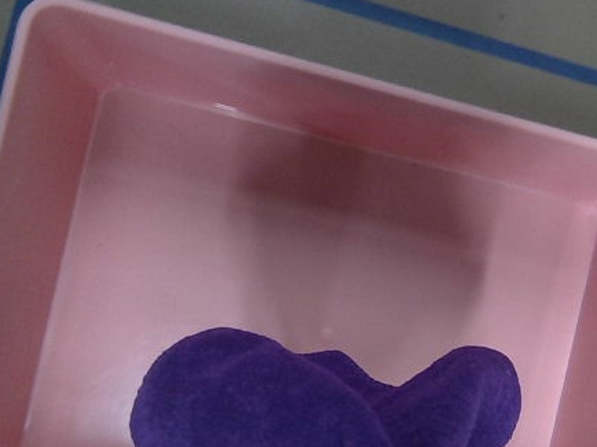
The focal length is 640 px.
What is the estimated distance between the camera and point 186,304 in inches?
14.17

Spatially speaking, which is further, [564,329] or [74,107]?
[564,329]

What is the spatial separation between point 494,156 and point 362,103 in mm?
85

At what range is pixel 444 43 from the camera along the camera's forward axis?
0.379 meters

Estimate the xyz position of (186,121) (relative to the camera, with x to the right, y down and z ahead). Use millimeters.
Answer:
(-62, -56, 363)

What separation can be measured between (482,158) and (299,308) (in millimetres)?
132

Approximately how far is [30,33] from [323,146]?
0.162 meters

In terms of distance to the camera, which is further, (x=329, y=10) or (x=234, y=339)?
(x=329, y=10)

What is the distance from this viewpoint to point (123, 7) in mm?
365

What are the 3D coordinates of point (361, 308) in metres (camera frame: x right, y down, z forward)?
(0.036, 0.050, 0.366)

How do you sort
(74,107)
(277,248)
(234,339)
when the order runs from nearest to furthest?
(234,339)
(74,107)
(277,248)

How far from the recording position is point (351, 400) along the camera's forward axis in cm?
19.4

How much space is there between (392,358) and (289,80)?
17.4 centimetres

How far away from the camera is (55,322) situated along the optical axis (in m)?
0.355

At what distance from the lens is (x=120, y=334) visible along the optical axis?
0.357 meters

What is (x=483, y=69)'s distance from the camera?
381 mm

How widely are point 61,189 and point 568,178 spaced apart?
0.872 ft

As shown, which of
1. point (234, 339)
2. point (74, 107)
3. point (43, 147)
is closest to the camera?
point (234, 339)

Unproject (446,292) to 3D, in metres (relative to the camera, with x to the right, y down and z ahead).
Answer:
(0.088, 0.041, 0.371)

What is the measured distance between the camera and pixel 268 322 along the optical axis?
0.362 meters

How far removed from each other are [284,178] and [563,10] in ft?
0.659

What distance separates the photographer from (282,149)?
366 millimetres

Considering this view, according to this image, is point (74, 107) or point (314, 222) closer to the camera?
point (74, 107)
